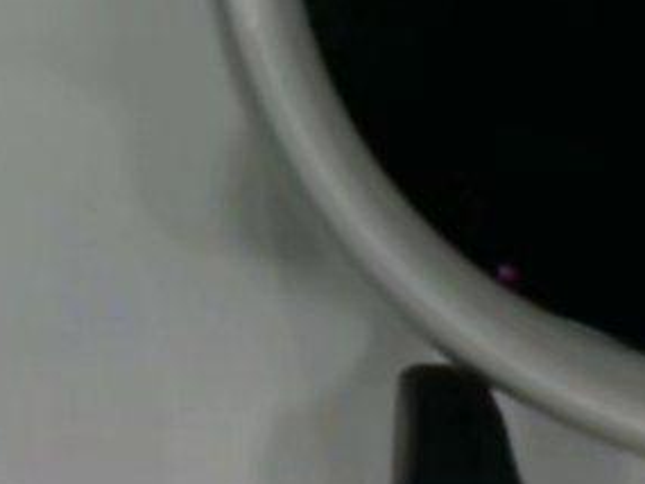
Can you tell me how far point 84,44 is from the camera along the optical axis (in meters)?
0.188

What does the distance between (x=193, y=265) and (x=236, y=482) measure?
30mm

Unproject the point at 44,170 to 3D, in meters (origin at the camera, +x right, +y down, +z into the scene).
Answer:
(-0.039, -0.010, 0.191)

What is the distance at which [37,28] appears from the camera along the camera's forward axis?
18.9 cm

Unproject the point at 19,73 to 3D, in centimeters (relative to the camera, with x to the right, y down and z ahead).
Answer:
(-4.2, -2.3, 19.0)

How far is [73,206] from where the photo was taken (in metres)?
0.191

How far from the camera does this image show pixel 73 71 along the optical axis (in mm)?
189

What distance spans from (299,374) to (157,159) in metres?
0.035

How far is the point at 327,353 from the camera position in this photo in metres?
0.190

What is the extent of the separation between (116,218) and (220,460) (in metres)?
0.036

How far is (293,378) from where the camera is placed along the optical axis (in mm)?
191

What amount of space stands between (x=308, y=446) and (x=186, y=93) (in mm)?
51

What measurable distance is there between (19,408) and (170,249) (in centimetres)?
3.2

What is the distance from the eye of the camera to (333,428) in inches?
7.55

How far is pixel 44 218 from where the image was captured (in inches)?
7.55

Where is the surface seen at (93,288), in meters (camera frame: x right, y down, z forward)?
(-0.032, 0.007, 0.192)

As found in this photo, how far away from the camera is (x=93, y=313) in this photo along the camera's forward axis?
192 millimetres
